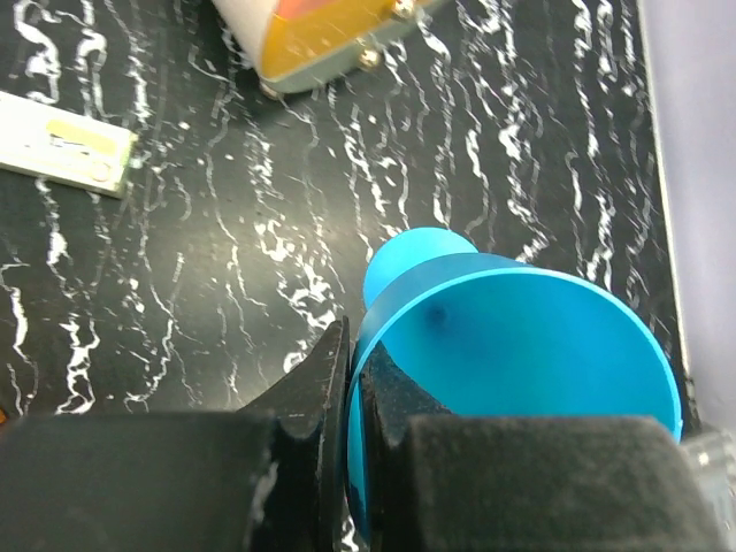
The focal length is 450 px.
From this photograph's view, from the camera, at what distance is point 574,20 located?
22.29 inches

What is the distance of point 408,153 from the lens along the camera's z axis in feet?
1.607

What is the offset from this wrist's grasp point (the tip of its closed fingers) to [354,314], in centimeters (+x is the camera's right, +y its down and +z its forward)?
(-0.3, 1.7, 31.7)

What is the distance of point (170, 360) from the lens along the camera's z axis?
41.0 centimetres

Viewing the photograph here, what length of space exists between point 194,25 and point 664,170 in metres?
0.612

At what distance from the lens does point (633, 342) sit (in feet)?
0.374

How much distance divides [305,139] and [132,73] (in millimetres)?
166

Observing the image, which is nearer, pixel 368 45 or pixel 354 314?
pixel 368 45

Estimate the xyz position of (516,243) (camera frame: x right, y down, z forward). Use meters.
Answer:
(0.185, -0.042, 0.531)

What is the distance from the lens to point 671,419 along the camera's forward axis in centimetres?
10.7

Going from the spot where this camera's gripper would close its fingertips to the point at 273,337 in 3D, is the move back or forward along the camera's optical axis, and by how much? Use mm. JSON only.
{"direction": "forward", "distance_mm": 291}

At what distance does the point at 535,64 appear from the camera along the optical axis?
0.546m

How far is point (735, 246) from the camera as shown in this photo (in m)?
0.576

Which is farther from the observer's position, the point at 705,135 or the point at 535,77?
the point at 705,135

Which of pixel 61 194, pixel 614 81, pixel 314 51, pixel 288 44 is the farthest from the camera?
pixel 614 81

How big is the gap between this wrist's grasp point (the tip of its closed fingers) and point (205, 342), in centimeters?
30.8

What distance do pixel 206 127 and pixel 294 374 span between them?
1.269 ft

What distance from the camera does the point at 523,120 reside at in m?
0.538

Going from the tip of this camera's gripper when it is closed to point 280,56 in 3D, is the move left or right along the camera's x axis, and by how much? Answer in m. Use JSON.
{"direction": "left", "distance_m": 0.055}

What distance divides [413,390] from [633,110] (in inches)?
26.06

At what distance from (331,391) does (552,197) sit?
0.533 meters

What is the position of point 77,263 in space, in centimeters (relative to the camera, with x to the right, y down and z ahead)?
(-24.5, -1.3, 38.9)

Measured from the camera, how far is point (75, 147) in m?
0.357

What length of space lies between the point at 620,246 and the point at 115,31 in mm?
615

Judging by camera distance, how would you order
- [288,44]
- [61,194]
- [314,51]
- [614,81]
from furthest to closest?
[614,81] → [61,194] → [314,51] → [288,44]

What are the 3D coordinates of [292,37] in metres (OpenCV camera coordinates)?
(-0.045, -0.162, 0.300)
